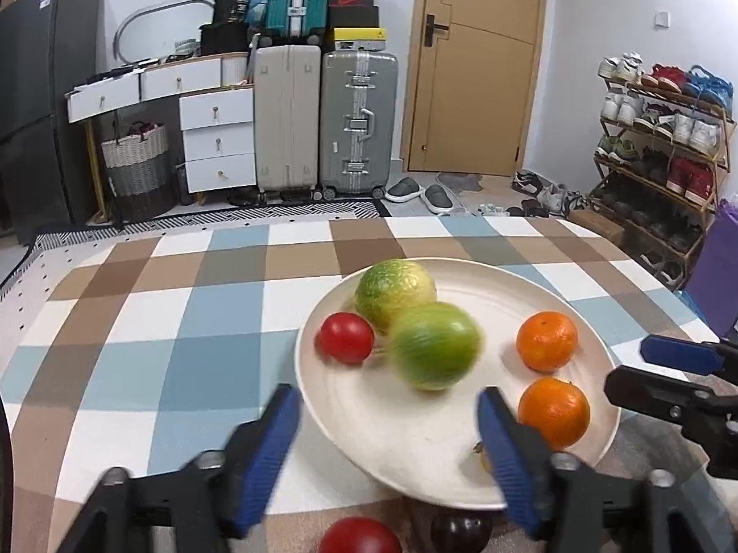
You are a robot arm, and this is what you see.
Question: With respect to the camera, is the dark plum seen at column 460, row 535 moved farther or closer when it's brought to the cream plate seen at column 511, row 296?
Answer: farther

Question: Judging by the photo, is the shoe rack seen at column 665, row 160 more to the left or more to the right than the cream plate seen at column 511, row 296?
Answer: right

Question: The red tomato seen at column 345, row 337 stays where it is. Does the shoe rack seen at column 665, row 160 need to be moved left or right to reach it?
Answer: left

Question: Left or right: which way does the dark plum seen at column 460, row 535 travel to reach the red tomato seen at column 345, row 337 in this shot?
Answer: left

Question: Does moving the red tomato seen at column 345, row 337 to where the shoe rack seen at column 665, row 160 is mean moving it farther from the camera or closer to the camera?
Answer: farther

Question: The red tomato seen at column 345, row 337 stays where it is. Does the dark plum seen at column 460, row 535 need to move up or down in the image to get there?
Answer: up

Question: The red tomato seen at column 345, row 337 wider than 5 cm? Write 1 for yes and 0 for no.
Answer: 0

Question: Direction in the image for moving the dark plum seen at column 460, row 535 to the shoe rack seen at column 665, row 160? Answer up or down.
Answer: up

